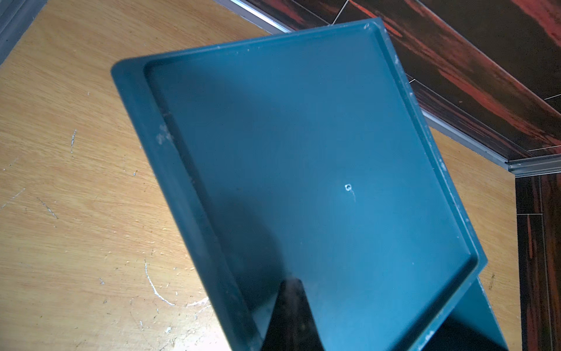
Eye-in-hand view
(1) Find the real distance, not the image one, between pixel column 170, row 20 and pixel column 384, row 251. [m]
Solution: 0.436m
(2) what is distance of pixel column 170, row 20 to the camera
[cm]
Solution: 32.8cm
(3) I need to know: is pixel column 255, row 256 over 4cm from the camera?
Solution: yes
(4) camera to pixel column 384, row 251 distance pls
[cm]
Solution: 12.8cm
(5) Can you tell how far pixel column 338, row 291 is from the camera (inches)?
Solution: 4.4in
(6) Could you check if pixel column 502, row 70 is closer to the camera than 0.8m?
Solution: yes
